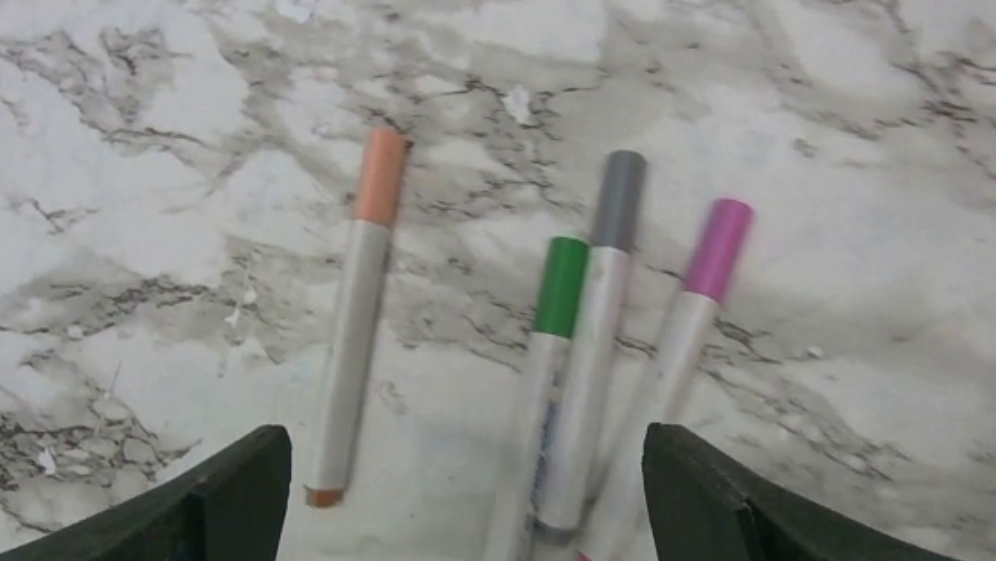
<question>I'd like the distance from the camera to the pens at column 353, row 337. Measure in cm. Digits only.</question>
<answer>22.9</answer>
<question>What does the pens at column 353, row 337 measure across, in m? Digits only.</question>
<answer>0.014</answer>
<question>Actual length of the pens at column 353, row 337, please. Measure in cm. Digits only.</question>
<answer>12.4</answer>
